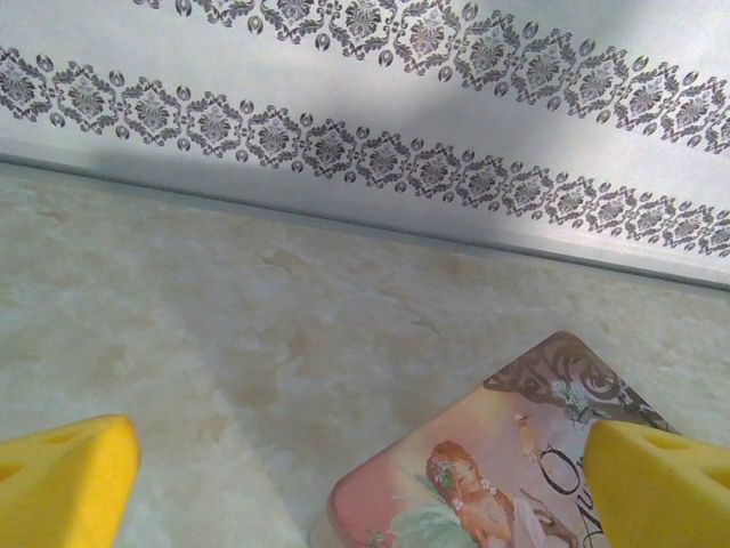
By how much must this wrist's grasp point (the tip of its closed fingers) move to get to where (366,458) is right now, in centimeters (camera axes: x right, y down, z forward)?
(0.6, 10.2, 24.4)

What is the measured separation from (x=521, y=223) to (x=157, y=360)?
441mm

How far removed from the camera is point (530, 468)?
272mm

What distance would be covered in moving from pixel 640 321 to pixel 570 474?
34.0 cm

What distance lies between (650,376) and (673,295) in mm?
175

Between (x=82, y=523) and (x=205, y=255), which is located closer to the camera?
(x=82, y=523)

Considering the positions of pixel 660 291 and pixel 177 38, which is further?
pixel 660 291

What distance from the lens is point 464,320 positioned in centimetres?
46.1

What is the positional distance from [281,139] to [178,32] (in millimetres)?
131

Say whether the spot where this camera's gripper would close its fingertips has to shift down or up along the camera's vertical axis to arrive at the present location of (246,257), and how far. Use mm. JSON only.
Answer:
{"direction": "up", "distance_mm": 54}

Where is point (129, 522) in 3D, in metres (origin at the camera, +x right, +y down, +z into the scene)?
(-0.140, 0.150, 0.273)

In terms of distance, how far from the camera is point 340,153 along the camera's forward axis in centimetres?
48.2

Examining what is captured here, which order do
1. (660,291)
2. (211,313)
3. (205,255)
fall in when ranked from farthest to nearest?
(660,291) > (205,255) > (211,313)

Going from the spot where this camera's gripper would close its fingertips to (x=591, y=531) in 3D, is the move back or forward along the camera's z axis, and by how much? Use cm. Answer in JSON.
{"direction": "forward", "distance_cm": 16.2}

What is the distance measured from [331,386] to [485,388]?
0.422 feet

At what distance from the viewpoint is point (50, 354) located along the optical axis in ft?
1.08

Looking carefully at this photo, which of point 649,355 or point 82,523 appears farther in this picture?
point 649,355

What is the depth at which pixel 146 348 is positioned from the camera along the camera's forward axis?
35.1 centimetres

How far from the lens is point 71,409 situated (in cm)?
30.7

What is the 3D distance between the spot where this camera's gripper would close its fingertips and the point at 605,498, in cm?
5.0

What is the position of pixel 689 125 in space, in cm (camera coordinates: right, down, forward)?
(35.6, -16.3, 47.5)

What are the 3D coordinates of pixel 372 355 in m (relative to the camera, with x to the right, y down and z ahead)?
(0.013, 0.070, 0.403)

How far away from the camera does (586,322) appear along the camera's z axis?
508 millimetres

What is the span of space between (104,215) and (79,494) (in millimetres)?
416

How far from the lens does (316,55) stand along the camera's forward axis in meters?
0.41

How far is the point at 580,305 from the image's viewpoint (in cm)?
52.6

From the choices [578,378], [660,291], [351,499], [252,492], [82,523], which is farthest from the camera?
[660,291]
